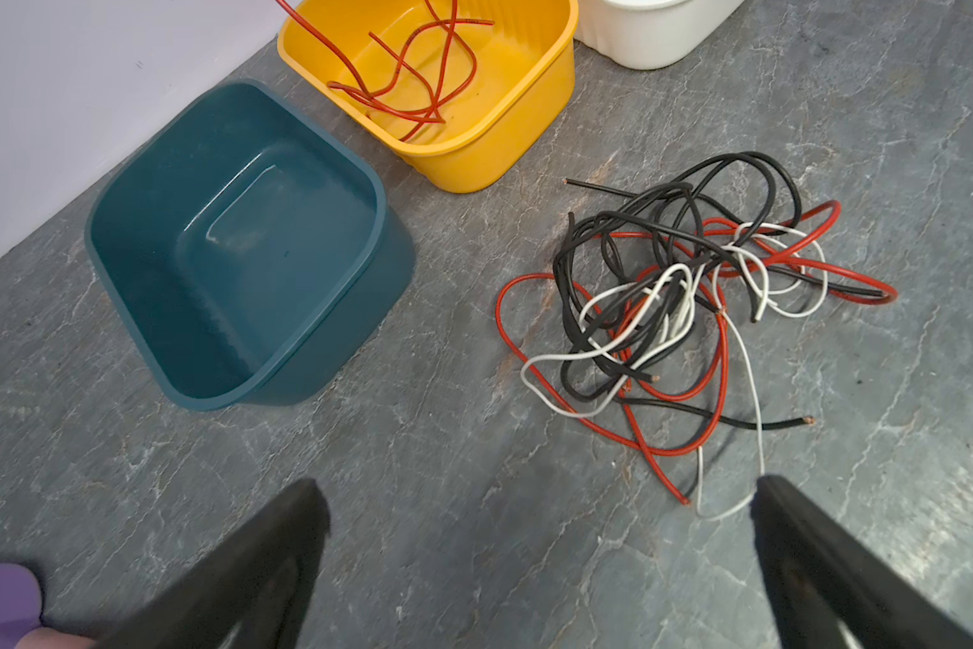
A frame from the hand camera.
Left/right direction to push the deep teal plastic tub near 250,246 to the glossy yellow plastic tub near 502,113: right.
In image terms, the vertical direction the glossy yellow plastic tub near 502,113 must move to reach the deep teal plastic tub near 250,246 is down.
